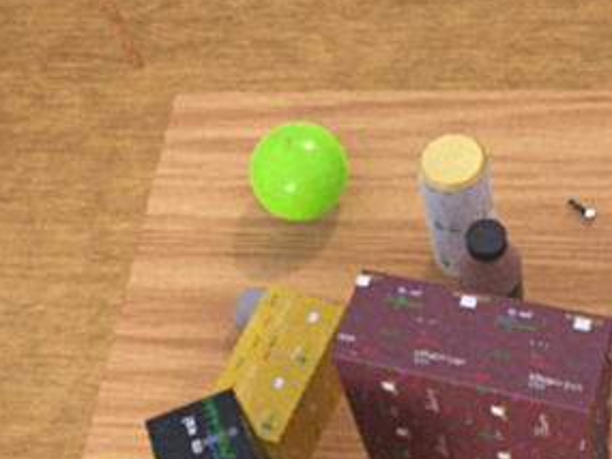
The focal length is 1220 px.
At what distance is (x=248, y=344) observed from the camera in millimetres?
927

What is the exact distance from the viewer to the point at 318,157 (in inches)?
40.21

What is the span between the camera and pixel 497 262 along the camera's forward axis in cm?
89.0

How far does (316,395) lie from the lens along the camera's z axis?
92.3cm

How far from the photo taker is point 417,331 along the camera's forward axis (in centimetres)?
73.4

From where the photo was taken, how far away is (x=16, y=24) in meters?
2.677

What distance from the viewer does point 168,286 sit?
1.065 metres

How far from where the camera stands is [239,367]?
0.917 metres

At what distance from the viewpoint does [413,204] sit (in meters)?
1.063
